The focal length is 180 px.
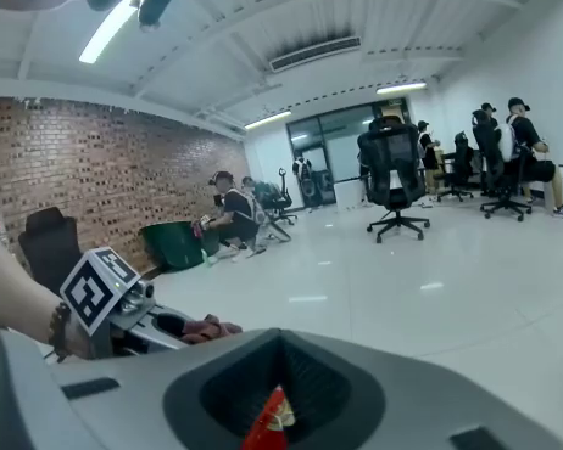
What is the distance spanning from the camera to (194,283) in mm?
1713

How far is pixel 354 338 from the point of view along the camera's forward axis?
682 millimetres

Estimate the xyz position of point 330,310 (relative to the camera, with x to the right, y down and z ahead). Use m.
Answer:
(0.265, 0.460, 0.909)

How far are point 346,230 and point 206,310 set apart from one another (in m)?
1.879

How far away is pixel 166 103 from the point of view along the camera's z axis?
2.705m

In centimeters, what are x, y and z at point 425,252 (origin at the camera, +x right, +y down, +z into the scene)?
(112.9, 20.6, 120.9)

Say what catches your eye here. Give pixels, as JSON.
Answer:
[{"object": "extinguisher", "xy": [267, 434]}]

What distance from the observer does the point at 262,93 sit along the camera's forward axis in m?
3.242

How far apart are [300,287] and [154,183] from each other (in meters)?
2.588

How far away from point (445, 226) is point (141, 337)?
7.704ft

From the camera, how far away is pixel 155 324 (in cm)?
17.5

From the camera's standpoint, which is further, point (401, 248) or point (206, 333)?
point (401, 248)

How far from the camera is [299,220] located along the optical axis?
378.9 cm

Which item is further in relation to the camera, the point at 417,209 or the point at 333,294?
the point at 417,209

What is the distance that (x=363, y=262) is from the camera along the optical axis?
135.7 centimetres

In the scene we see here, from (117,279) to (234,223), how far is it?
2.059m

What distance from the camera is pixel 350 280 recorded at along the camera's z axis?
116.1 centimetres

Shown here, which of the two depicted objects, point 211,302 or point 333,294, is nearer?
point 333,294
